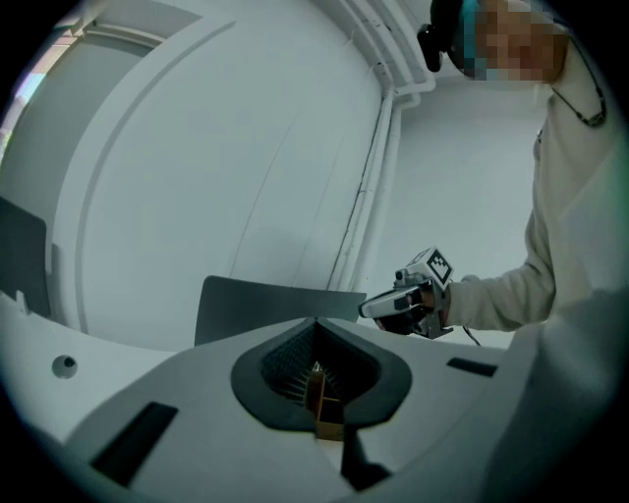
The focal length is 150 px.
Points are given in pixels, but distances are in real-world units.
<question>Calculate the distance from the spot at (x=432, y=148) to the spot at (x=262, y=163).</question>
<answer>1.51 m</answer>
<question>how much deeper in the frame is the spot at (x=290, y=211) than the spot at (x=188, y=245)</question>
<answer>0.21 m</answer>
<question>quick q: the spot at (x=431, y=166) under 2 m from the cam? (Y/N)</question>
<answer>Y</answer>
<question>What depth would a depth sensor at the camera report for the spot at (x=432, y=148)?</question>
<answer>0.99 m</answer>
